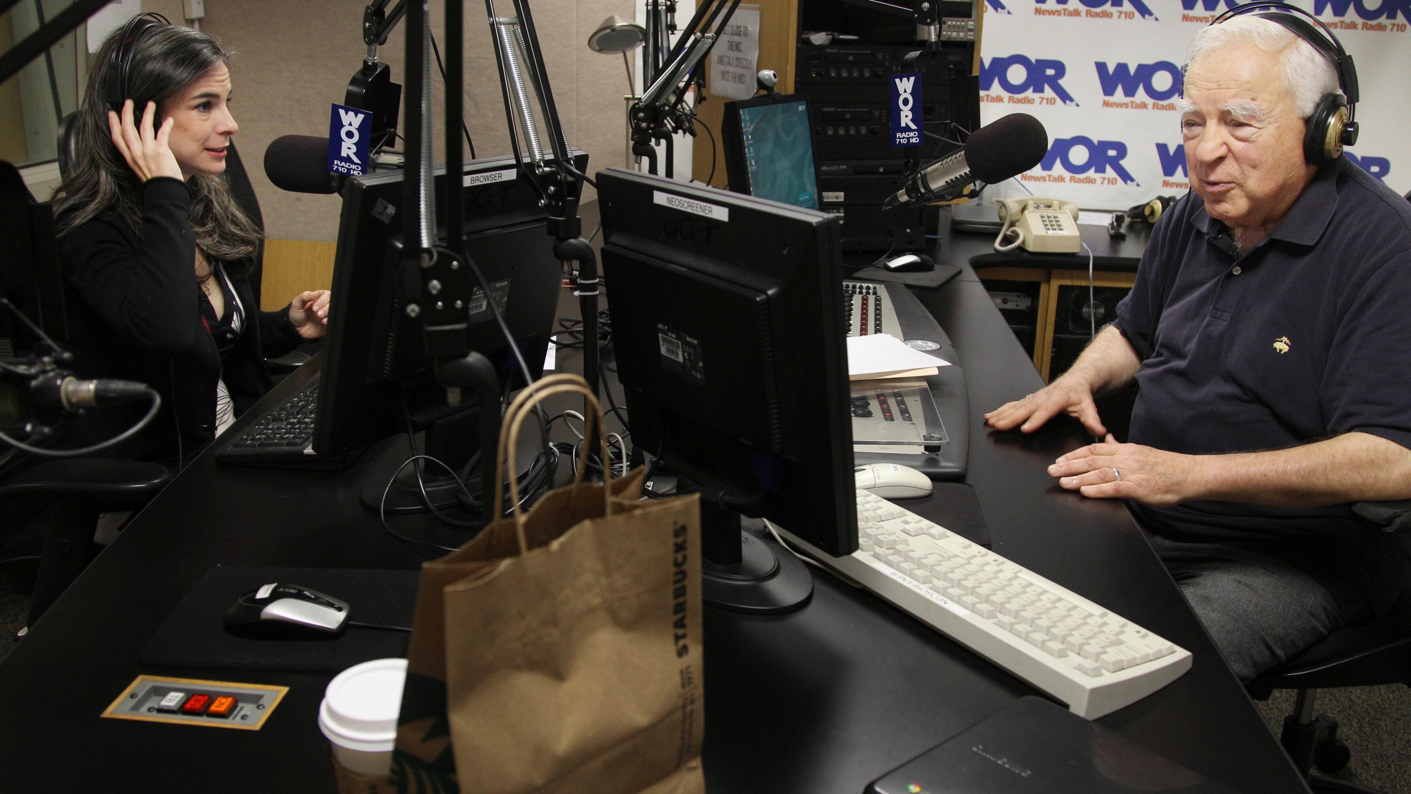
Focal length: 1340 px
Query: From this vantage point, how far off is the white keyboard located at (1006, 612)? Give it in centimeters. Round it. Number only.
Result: 111
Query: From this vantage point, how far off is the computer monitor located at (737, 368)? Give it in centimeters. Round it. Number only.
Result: 110
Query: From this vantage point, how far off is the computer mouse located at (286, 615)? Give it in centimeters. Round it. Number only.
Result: 111
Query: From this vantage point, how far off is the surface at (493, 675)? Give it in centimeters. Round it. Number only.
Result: 80
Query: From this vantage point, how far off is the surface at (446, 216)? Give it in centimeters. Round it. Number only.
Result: 94
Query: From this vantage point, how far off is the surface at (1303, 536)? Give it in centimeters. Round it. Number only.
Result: 154
